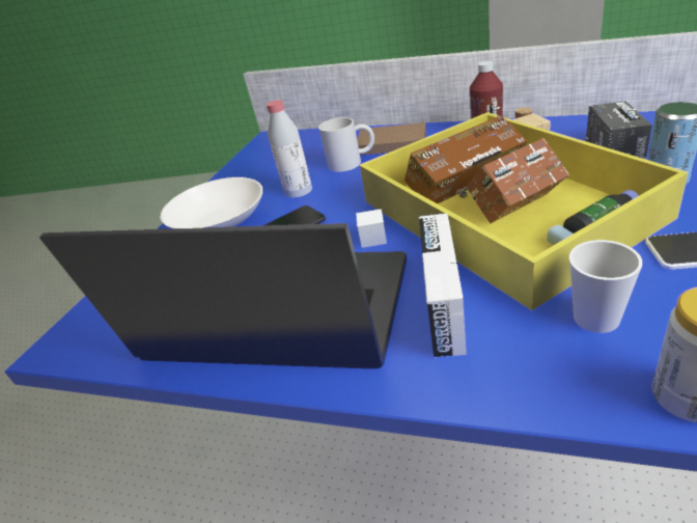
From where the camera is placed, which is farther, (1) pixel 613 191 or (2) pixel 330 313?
(1) pixel 613 191

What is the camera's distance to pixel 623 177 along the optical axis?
0.75 m

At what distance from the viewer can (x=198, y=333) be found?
599mm

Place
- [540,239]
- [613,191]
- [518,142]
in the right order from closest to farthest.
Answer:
1. [540,239]
2. [613,191]
3. [518,142]

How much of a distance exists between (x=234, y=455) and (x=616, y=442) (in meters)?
1.29

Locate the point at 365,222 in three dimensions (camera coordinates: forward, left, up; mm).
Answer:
(775, -27, 61)

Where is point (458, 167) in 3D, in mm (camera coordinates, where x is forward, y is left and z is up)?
(809, -183, 155)

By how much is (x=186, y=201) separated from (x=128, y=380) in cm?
43.0

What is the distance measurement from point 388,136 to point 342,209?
0.896ft

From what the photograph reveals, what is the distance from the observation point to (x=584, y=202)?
77.5cm

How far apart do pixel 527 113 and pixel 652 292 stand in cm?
52.4

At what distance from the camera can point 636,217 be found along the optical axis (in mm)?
641

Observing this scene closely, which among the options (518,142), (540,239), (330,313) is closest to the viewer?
(330,313)

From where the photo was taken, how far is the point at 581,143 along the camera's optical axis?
78.9cm

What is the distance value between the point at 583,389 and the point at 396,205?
416mm

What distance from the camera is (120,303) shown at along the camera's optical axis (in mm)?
588

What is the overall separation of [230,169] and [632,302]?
873 millimetres

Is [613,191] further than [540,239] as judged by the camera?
Yes

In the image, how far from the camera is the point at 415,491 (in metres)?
1.31

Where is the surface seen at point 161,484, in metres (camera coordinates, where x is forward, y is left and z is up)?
(1.489, 0.545, -0.650)

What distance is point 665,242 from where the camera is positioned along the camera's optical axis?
653 millimetres

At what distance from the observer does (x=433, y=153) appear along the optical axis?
32.35 inches
